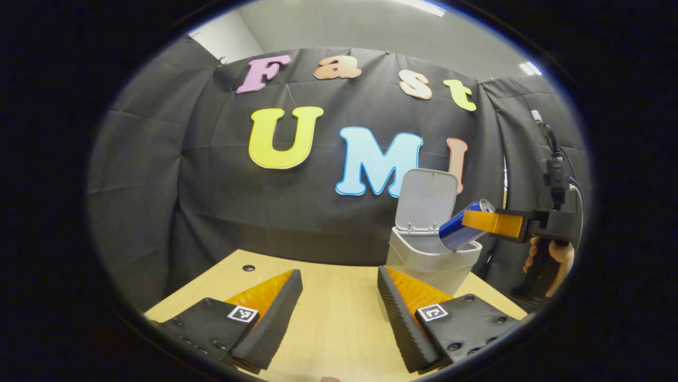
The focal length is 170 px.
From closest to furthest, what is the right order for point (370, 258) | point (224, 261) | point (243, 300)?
point (243, 300) < point (224, 261) < point (370, 258)

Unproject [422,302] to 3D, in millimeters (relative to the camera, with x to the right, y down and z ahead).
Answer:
(54, 77, 77)

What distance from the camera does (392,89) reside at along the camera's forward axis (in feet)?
2.12

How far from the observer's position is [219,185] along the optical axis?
2.245 feet

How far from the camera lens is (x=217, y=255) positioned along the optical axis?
2.454 feet

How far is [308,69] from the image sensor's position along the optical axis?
2.015 feet

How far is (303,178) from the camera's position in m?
0.70

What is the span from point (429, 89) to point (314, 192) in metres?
0.88

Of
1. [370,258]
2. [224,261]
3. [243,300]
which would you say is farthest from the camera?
[370,258]

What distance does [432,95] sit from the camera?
0.65 m

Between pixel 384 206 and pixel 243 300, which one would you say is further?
pixel 384 206

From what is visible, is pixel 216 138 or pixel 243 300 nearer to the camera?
pixel 243 300

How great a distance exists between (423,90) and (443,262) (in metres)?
0.90

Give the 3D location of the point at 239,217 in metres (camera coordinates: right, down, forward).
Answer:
(-0.471, 0.120, 0.714)

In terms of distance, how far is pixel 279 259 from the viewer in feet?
2.37

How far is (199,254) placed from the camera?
74.2 centimetres

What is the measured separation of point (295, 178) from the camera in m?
0.70

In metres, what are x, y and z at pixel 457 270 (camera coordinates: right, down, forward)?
(0.295, 0.207, 0.299)

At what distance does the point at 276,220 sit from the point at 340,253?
34.3 cm

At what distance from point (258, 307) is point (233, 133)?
839 millimetres

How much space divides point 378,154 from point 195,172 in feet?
3.08

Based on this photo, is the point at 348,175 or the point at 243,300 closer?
the point at 243,300

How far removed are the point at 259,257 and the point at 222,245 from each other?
26.1cm
